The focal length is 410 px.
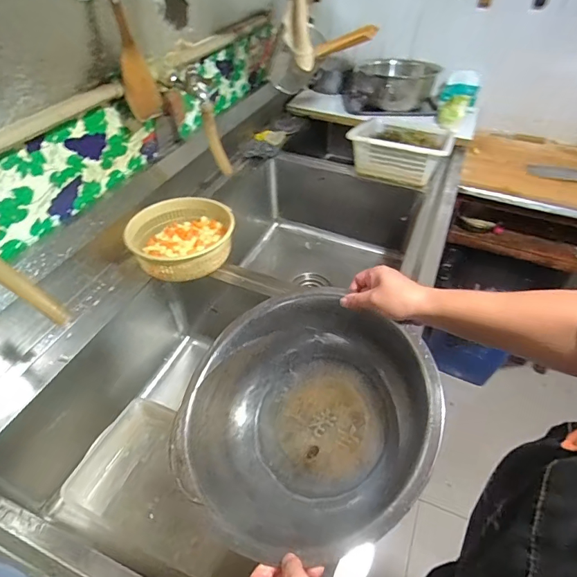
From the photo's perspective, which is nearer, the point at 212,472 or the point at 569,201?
the point at 212,472

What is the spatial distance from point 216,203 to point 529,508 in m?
0.746

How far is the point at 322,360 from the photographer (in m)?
0.601

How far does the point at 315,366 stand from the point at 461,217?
93.2 cm

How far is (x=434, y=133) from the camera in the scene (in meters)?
1.203

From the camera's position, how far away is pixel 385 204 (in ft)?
3.717

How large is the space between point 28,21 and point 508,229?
128.0 centimetres

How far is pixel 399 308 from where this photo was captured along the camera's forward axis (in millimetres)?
492

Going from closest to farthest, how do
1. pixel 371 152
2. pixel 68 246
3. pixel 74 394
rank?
1. pixel 68 246
2. pixel 74 394
3. pixel 371 152

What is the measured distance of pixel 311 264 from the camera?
1203 mm

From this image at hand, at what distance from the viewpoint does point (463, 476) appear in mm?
1256

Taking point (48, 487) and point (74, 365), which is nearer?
point (48, 487)

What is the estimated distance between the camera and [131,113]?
0.785m

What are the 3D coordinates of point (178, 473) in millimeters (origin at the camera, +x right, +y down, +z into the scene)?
(-133, 222, 501)

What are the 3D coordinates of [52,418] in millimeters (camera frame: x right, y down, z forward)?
(-427, 235, 758)

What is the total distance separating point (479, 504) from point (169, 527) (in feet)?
1.839

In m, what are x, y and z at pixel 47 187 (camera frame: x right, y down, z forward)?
(-0.403, -0.171, 0.688)

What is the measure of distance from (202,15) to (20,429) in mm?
898

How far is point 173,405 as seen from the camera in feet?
3.200

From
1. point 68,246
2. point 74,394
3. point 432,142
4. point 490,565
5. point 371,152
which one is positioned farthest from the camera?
point 432,142

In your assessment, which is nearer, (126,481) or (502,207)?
(126,481)

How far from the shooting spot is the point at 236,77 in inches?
43.62

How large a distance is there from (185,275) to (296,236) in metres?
0.543
